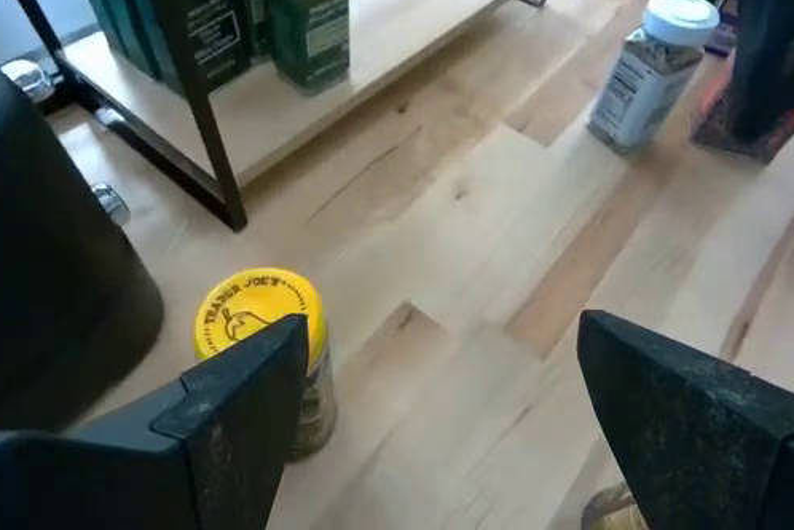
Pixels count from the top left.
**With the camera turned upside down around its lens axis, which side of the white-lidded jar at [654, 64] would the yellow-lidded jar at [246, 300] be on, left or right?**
Right.

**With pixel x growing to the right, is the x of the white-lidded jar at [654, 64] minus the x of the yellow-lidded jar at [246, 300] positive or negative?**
Positive.

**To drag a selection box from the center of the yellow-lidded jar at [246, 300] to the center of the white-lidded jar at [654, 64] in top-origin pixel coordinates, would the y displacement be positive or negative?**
Negative.

